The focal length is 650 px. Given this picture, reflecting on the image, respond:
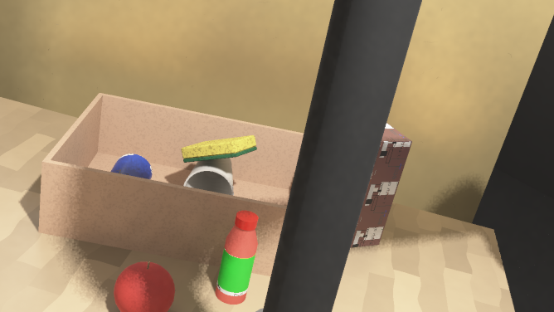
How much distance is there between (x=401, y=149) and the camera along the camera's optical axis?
104.5cm

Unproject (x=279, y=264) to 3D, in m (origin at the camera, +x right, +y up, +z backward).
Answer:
(0.002, -0.090, -0.534)

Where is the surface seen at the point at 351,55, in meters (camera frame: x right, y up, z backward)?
(0.051, 0.069, -0.445)

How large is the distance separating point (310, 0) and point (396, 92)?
0.275 meters

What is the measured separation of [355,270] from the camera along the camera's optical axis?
1.042 m

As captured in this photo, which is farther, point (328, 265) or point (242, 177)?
point (242, 177)

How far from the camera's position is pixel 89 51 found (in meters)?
1.524

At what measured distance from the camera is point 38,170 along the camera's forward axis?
1.119 metres

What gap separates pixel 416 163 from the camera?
148.4 centimetres

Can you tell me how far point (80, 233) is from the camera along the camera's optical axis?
954mm

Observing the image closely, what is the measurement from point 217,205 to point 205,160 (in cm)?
19.5

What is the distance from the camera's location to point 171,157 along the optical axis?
1.220 m

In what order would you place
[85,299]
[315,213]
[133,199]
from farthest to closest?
1. [133,199]
2. [85,299]
3. [315,213]

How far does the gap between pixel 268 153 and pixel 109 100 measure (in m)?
0.309

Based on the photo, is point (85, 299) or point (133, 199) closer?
point (85, 299)

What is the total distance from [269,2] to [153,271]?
30.57 inches

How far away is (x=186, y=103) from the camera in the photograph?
60.25 inches
